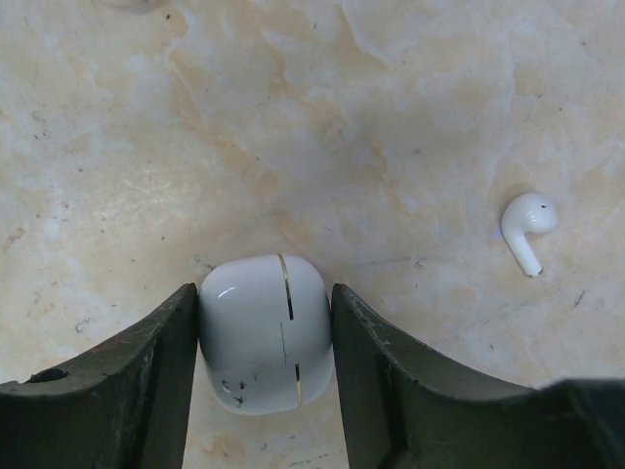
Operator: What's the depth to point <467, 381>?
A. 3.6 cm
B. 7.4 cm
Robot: B.
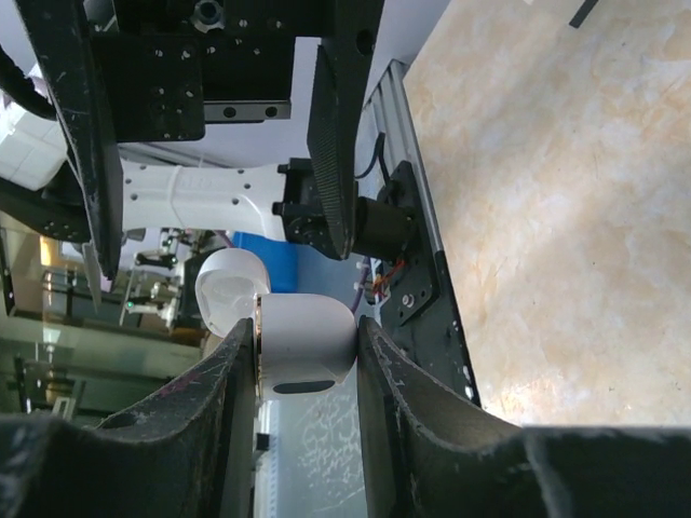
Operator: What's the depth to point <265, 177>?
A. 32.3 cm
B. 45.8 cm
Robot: B.
